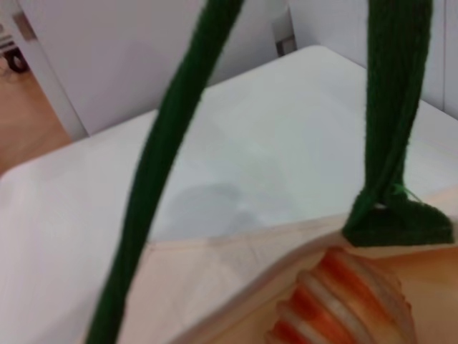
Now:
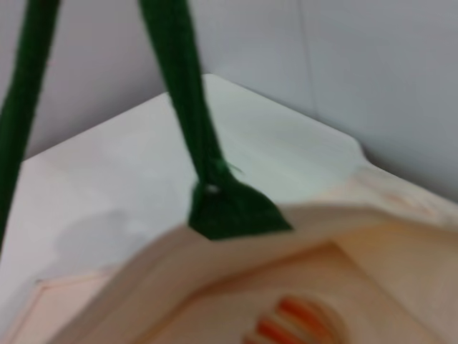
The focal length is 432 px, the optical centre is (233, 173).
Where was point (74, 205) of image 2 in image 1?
[180, 170]
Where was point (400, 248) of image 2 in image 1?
out of view
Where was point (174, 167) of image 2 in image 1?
[279, 144]
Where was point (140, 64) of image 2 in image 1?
[249, 28]
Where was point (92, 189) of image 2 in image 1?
[197, 156]
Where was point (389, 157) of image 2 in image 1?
out of view
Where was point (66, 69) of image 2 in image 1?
[178, 31]
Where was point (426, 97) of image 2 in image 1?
out of view
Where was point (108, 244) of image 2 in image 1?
[213, 215]
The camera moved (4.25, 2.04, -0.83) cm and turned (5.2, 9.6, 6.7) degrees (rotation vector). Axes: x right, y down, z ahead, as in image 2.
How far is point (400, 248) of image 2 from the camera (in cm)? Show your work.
In image 1: out of view, so can't triangulate
Depth by eye ≈ 36.0 cm
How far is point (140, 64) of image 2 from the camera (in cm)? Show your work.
In image 1: (249, 28)
Lens distortion: small
With the camera's turn undone = (249, 28) rotated by (-5.2, -9.6, -6.7) degrees = (162, 72)
Shift in x = 162 − 140 = 22 px
Pixels from centre = 162 − 233 = -71 px
Depth = (focal length × move right − pixels from centre × move ahead) / shift = (432 × 4.25 − (-71) × (-0.83)) / 22 = (1836 − 58.93) / 22 = 1777.07 / 22 = 80.8 cm
